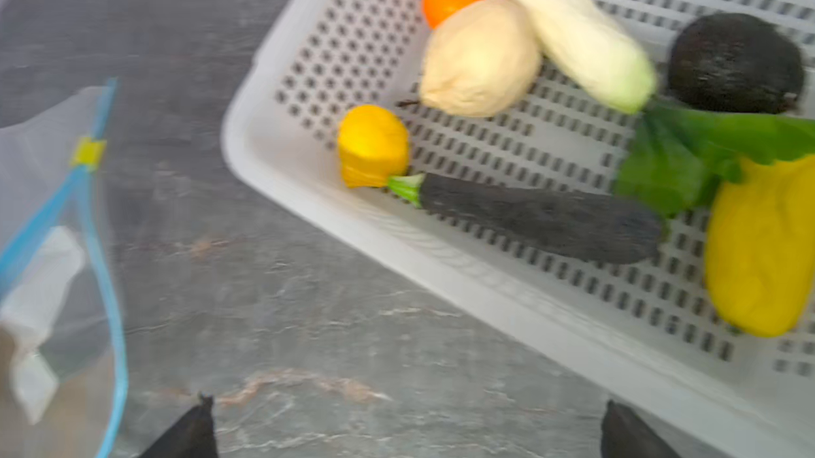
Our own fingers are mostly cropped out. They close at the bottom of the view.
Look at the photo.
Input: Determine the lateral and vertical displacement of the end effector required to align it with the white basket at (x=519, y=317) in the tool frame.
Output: 5.0 cm to the right; 4.6 cm down.
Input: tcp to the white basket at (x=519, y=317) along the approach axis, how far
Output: 8.1 cm.
